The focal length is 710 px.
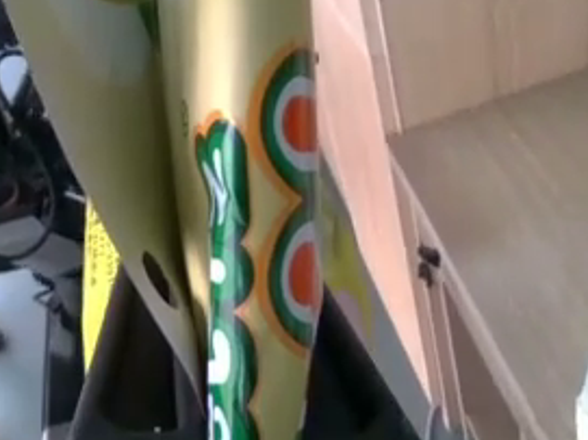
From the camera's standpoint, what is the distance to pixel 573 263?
2.467 feet

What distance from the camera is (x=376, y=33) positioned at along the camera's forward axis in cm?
87.9

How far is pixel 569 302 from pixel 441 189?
21.5cm

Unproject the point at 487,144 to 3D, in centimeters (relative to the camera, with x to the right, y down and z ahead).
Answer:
(22.5, -9.0, 92.0)

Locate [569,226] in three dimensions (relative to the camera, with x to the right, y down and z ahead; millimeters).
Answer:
(272, 8, 788)

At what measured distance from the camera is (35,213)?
0.64 m

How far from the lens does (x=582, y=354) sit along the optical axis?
2.207 feet

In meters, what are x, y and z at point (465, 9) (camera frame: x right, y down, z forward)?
(0.189, -0.240, 0.876)

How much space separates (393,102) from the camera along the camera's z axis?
94.1 cm

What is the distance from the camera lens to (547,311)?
2.351 feet

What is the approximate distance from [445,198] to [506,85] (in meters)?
0.18

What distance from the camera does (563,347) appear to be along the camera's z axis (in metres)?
0.68

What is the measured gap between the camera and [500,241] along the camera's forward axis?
798 millimetres

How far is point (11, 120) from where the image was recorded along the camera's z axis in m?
0.61

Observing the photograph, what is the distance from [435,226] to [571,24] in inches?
11.53
